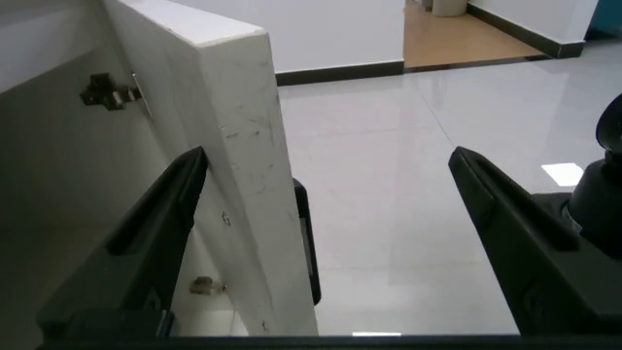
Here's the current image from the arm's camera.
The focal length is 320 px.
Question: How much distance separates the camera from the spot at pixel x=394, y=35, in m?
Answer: The spot at pixel x=394, y=35 sits about 1.517 m away.

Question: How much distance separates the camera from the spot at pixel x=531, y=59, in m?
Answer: The spot at pixel x=531, y=59 sits about 1.490 m away.

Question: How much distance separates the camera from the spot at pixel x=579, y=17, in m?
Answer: The spot at pixel x=579, y=17 sits about 1.441 m away.

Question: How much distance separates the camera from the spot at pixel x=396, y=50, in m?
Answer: The spot at pixel x=396, y=50 sits about 1.557 m away.

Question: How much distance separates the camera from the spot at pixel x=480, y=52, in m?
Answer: The spot at pixel x=480, y=52 sits about 1.638 m away.

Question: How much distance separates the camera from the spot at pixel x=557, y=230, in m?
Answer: The spot at pixel x=557, y=230 sits about 0.085 m away.

